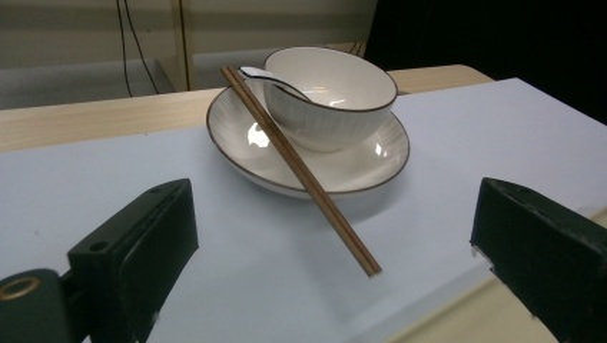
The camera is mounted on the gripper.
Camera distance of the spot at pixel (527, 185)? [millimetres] 311
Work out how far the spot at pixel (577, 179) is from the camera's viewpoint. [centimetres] 33.7
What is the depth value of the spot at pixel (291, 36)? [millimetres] 1500
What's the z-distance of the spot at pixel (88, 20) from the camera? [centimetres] 104.9
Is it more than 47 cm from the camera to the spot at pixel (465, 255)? no
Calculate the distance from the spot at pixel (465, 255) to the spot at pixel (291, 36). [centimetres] 146.7
